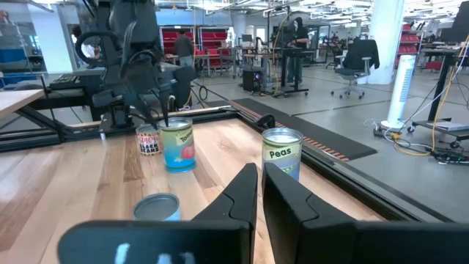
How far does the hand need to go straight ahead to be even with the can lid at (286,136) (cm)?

27.4

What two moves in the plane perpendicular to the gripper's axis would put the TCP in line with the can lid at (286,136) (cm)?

6.7 right, then 8.6 down

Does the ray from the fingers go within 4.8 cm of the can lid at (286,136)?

no

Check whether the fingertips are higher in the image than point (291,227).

yes

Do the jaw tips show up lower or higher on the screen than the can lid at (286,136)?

lower

